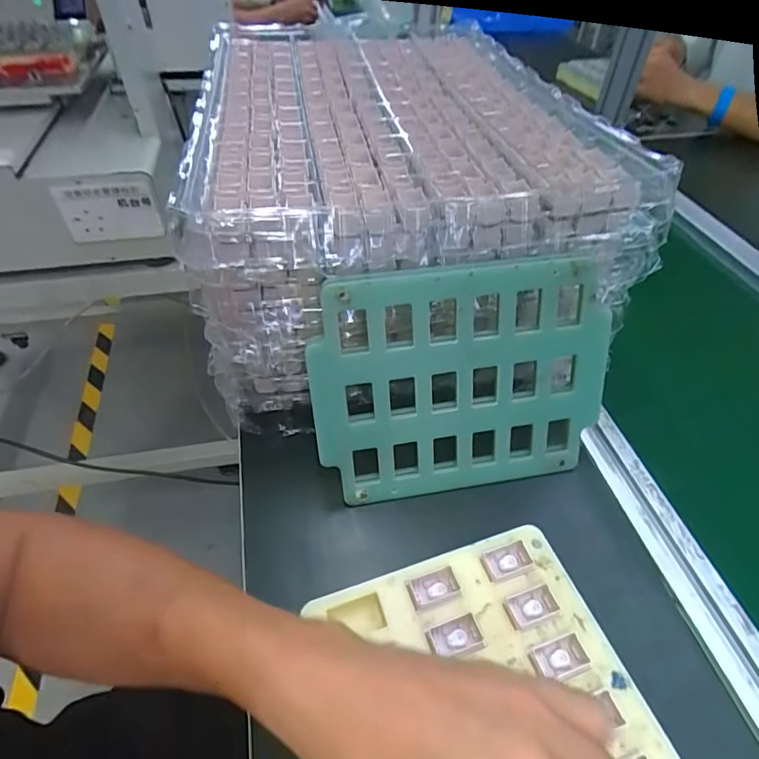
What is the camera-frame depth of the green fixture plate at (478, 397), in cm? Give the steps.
Edge pixels: (306, 369), (606, 369)
True size across the view ≈ 22.8 cm
Apparent size = 606 − 306 = 300 px
Focal length ≈ 490 px
Distance from the camera = focal length × true size / apparent size = 490 × 22.8 / 300 = 37.2 cm
